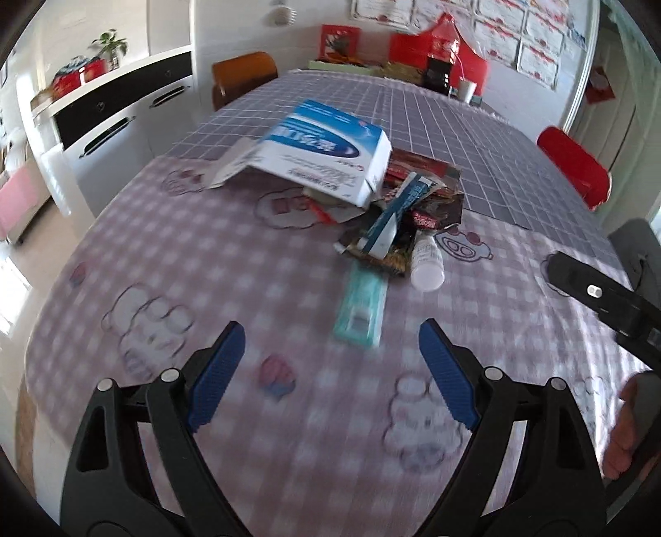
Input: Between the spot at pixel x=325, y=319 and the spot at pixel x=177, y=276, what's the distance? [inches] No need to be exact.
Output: My estimate is 5 inches.
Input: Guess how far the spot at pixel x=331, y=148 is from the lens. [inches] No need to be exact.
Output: Roughly 8 inches from the viewpoint.
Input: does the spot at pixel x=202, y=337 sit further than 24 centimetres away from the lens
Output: no
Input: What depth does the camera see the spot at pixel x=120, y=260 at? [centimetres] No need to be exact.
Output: Its depth is about 17 centimetres.
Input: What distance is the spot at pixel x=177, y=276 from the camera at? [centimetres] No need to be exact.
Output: Its depth is about 17 centimetres.
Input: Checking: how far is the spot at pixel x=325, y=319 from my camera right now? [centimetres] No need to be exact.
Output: Around 16 centimetres.
